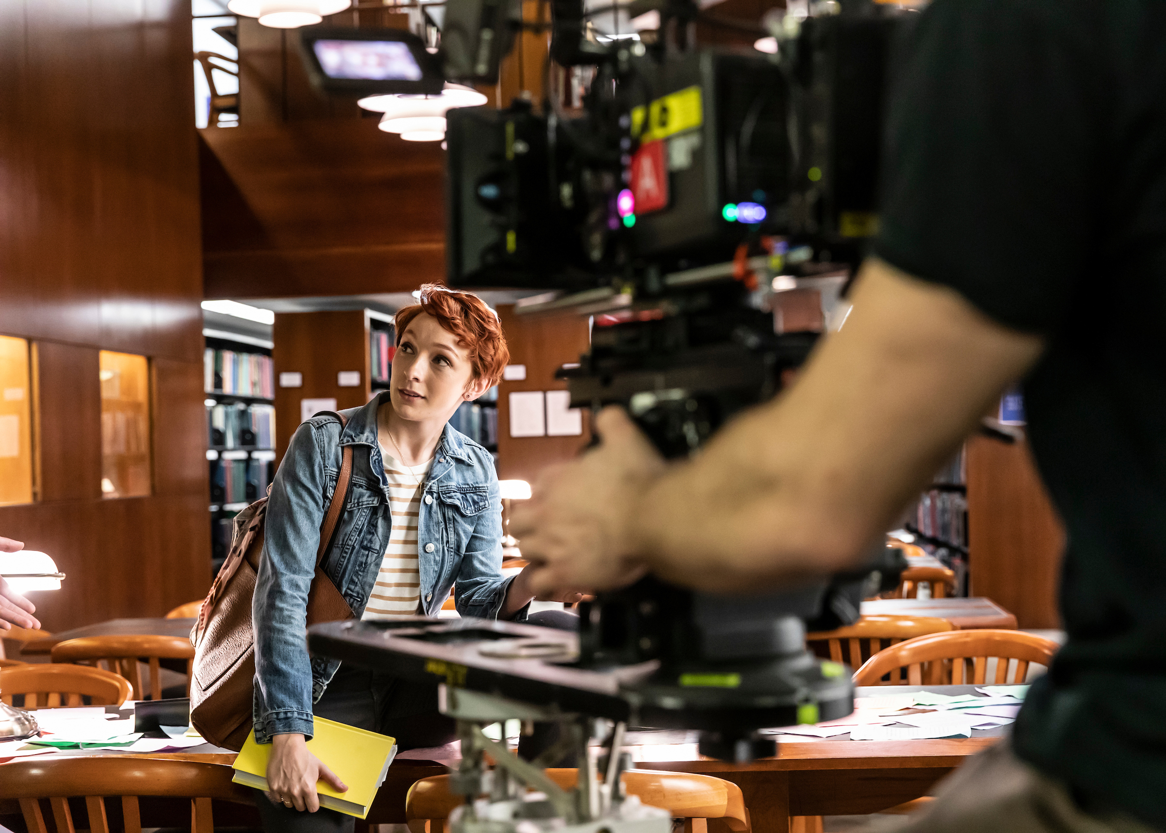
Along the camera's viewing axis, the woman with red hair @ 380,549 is 3069 mm out.
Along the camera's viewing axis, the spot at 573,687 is 1805 mm out.
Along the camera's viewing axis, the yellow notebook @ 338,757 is 2813 mm out.
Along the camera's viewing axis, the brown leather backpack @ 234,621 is 3031 mm out.
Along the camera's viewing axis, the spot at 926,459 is 1610 mm out.
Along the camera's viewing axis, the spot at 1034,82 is 1566 mm out.
